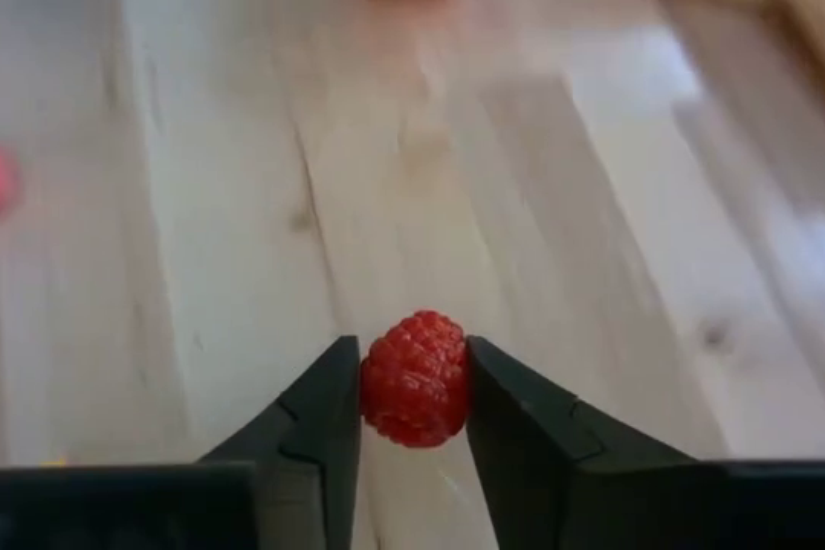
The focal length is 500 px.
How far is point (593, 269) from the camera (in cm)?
14.2
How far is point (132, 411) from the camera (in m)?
0.128
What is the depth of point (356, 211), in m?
0.145
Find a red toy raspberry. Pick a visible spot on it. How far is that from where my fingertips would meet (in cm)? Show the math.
Where the fingertips would meet: at (421, 359), depth ≈ 10.9 cm
Red toy raspberry: at (413, 368), depth ≈ 9.7 cm
Forward = object depth − fingertip depth = 9.7 − 10.9 = -1.2 cm
Right of the fingertips ≈ -0.3 cm
Down from the fingertips ≈ 0.0 cm
Distance = √(forward² + right² + down²) = √((-1.2)² + (-0.3)² + 0.0²) = 1.2 cm
